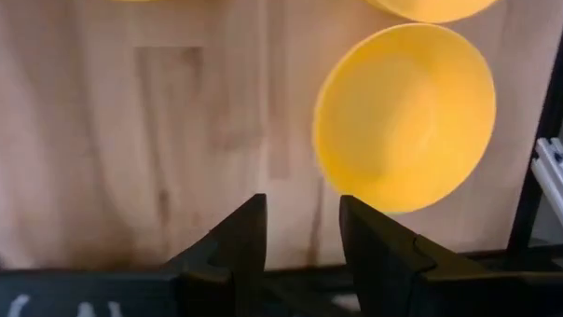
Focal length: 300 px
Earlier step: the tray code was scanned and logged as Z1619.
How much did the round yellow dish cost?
Can't tell from the photo.

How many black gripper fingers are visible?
Two.

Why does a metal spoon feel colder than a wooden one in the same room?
Metal conducts heat away from your hand faster than wood does.

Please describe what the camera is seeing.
A round yellow dish sits on a wooden surface, with parts of other yellow items at the top edge. Black gripper fingers reach in from the bottom, and there is something white at the right edge. The image is somewhat blurry.

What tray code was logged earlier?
Z1619

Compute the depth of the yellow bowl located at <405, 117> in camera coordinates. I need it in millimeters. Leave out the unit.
247

